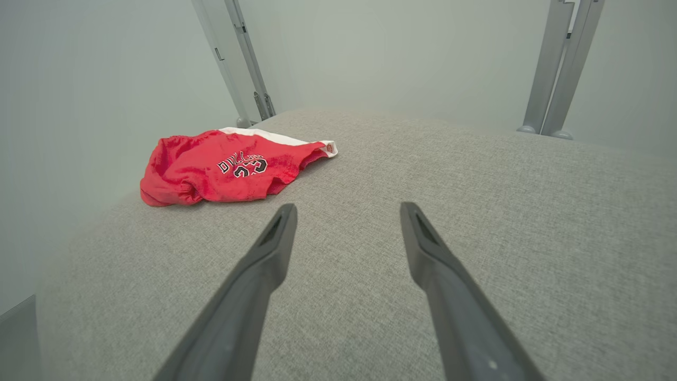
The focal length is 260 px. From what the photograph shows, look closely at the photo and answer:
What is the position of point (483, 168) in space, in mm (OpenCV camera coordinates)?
(139, -21, 249)

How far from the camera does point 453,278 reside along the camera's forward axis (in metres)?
0.073

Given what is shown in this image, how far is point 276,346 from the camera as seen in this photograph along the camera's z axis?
6.18 inches

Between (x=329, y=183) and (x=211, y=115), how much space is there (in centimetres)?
70.9

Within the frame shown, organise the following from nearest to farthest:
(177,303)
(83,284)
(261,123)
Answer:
(177,303) → (83,284) → (261,123)

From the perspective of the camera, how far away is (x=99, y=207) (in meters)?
0.660

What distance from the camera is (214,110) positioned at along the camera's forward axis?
0.819 meters

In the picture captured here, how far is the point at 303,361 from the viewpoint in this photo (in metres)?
0.147

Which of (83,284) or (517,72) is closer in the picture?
(83,284)

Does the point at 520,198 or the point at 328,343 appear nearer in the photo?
the point at 328,343

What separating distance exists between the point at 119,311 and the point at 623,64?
75.2 centimetres

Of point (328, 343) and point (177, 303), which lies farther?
point (177, 303)

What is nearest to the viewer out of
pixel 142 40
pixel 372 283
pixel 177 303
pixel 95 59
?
pixel 372 283

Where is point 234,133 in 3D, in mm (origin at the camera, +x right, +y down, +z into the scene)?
(-177, -96, 444)

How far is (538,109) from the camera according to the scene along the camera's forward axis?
1.742 ft

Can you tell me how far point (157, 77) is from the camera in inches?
26.81

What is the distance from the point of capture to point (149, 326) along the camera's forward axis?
19.0 cm

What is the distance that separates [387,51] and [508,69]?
289 mm

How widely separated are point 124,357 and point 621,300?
12.42 inches

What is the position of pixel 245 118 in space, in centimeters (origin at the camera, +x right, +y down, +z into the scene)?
(-32.3, -24.6, 90.6)

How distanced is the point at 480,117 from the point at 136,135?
0.880 m

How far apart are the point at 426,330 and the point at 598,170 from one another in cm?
22.1

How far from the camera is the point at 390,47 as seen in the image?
2.174 ft
